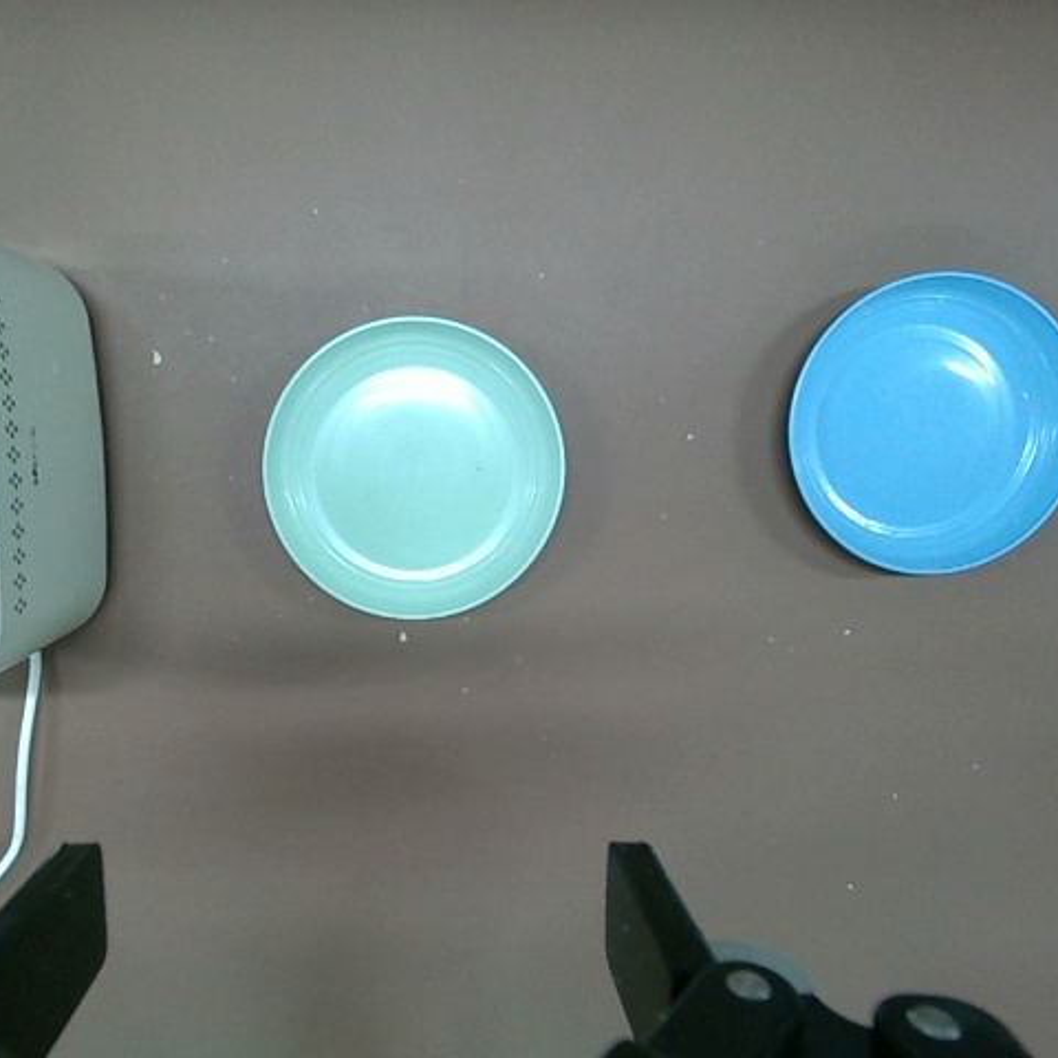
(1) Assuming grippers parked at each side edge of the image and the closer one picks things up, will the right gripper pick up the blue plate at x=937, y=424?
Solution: yes
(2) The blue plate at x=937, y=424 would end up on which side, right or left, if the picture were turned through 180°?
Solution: left
